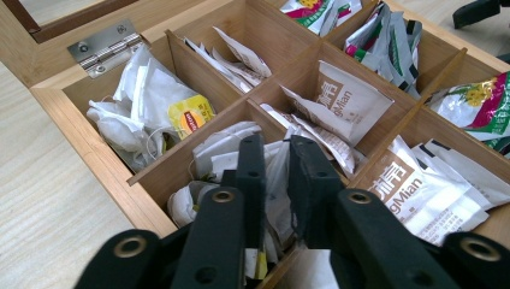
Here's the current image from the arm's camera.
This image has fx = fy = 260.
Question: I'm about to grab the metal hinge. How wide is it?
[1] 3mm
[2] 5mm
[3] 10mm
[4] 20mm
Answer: [4]

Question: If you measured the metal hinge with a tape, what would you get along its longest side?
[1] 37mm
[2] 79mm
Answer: [1]

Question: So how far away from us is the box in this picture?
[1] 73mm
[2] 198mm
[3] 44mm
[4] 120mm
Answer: [2]

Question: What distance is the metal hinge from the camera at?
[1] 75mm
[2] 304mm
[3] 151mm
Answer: [3]

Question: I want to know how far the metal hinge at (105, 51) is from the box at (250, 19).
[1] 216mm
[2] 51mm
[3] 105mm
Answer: [3]

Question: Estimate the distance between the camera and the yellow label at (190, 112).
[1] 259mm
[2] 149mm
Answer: [2]

